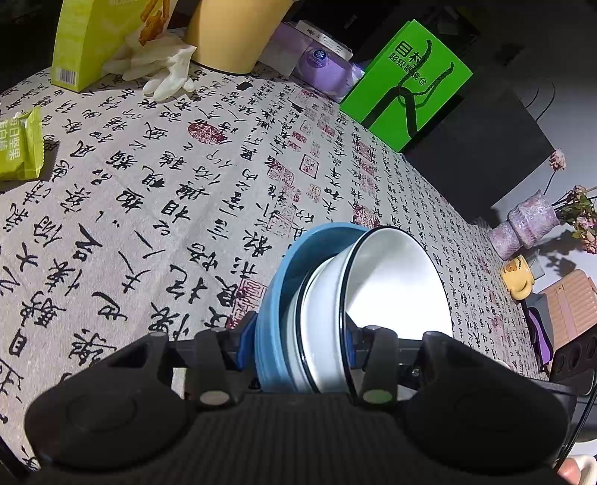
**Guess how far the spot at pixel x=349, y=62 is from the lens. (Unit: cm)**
49.8 centimeters

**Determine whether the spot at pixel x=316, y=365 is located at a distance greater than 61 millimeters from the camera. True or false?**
true

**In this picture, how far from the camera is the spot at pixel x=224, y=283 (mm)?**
192 millimeters

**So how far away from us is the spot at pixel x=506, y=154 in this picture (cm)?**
50.5 centimeters

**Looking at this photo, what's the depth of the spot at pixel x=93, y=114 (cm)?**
19.7 centimeters

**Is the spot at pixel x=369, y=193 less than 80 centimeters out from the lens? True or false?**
true

